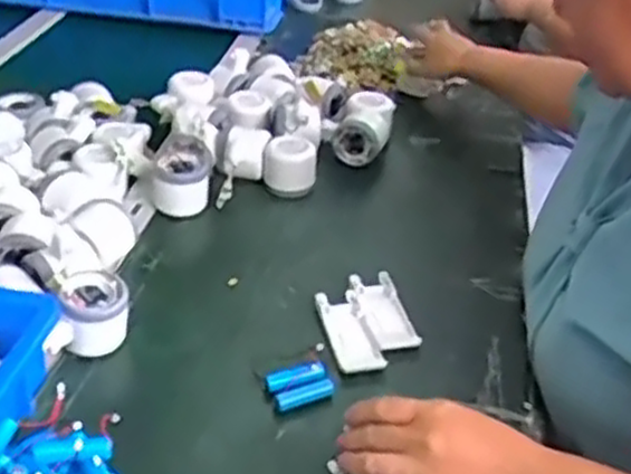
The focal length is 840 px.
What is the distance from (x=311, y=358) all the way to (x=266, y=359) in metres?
0.043

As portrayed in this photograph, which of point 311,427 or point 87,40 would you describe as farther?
point 87,40

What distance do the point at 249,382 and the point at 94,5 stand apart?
39.75 inches

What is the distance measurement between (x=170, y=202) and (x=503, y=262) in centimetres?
36.2

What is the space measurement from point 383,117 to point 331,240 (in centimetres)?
21.1

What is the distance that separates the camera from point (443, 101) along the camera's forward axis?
1267 millimetres

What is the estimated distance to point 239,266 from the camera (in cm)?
86.5

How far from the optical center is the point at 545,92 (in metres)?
1.055

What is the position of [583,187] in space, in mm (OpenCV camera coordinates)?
(222, -41, 696)

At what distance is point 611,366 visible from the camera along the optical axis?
0.607 m

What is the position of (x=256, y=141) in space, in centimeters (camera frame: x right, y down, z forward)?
(-7.0, -11.2, 98.6)

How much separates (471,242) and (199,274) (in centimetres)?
28.8

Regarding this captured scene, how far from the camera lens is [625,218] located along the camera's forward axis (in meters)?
0.611

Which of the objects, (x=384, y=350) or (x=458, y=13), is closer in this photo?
(x=384, y=350)

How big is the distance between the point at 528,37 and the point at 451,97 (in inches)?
12.25

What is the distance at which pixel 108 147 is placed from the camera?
93.8cm

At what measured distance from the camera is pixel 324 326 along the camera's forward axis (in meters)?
0.774

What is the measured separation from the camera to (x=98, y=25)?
153.8 centimetres

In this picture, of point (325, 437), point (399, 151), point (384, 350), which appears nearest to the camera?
point (325, 437)

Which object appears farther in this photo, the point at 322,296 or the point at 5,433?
the point at 322,296

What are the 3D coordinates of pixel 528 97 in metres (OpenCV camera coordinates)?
(0.275, -0.179, 1.084)

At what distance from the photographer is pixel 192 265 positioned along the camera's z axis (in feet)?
2.798

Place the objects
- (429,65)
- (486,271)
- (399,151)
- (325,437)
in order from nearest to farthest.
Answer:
1. (325,437)
2. (486,271)
3. (399,151)
4. (429,65)
